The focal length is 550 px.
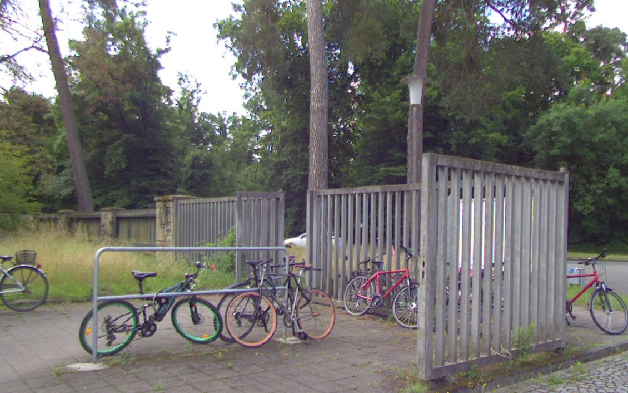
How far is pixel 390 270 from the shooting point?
9034mm

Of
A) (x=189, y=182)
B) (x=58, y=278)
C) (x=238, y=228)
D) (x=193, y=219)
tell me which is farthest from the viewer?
(x=189, y=182)

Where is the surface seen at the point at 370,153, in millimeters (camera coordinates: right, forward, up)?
(4372, 43220, 3196)

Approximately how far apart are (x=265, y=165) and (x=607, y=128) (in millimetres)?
25558

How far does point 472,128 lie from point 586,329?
34.1 m

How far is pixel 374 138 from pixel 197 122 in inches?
1631

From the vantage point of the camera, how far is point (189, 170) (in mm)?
44490

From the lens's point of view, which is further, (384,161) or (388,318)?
(384,161)

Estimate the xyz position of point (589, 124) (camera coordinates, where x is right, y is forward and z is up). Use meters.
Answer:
(19.77, 40.18, 4.90)

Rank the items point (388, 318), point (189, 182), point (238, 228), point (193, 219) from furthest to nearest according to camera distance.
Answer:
1. point (189, 182)
2. point (193, 219)
3. point (238, 228)
4. point (388, 318)

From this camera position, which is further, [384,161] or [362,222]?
[384,161]

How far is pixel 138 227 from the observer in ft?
62.6

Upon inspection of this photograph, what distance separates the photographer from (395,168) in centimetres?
3693

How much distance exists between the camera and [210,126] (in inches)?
3036

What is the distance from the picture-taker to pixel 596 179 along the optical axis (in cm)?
4612

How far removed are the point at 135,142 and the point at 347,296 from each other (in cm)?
4278

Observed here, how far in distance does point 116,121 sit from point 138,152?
10.2 feet

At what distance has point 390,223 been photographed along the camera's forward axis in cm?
925

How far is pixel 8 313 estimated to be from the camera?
819 cm

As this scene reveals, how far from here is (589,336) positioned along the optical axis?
26.2ft

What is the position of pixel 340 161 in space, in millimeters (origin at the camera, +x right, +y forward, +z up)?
(1962, 41140, 2442)

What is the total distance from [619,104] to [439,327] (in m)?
37.6

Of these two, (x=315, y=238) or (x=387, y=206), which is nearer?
(x=387, y=206)
